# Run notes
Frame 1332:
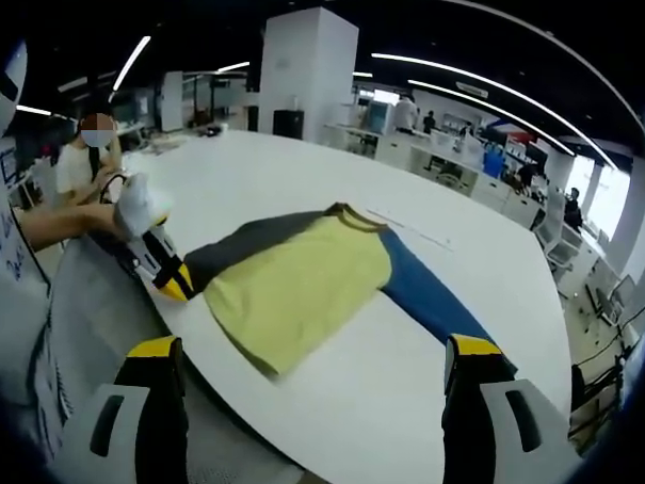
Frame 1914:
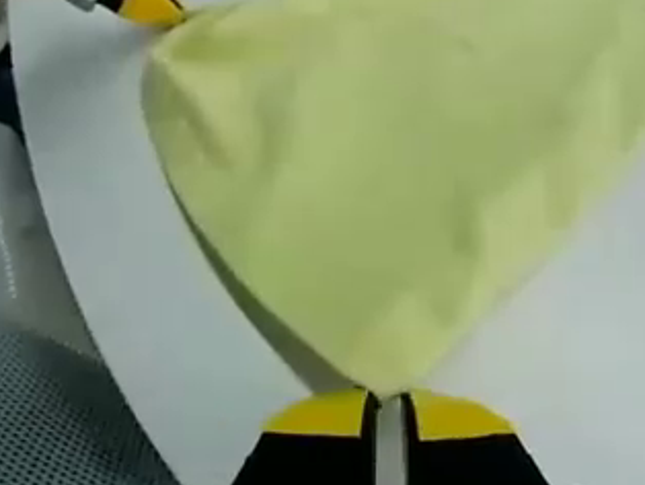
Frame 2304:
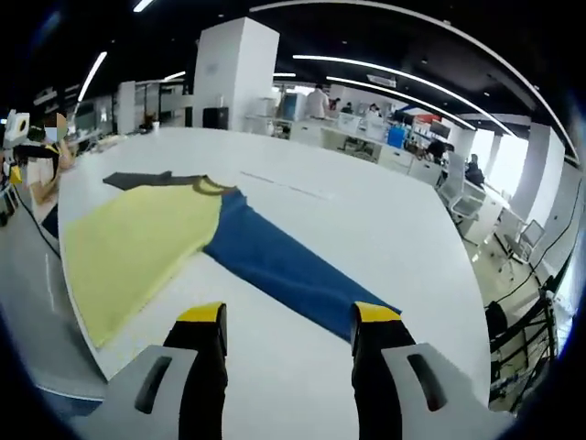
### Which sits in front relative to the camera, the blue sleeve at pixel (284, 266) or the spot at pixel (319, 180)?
blue sleeve at pixel (284, 266)

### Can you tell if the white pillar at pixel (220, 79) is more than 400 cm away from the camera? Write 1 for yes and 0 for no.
0

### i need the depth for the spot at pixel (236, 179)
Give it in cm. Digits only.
54

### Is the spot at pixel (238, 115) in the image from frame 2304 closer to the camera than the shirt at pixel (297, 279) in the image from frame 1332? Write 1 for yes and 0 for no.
0

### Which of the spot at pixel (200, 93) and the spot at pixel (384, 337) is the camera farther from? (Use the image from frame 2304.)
spot at pixel (200, 93)

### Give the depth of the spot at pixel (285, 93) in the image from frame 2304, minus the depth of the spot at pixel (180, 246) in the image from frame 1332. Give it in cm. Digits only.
178

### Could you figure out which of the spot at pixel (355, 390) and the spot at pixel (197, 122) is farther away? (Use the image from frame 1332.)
spot at pixel (197, 122)

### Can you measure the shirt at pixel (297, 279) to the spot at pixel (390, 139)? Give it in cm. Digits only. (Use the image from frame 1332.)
234

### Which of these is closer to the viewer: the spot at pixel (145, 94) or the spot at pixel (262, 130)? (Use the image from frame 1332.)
spot at pixel (262, 130)

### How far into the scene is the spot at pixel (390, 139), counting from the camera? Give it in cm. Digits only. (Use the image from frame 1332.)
224

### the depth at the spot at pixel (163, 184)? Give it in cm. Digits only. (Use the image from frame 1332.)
68

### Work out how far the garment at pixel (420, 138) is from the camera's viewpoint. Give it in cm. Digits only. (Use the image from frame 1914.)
18

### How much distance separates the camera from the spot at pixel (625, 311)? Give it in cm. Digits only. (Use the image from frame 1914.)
12

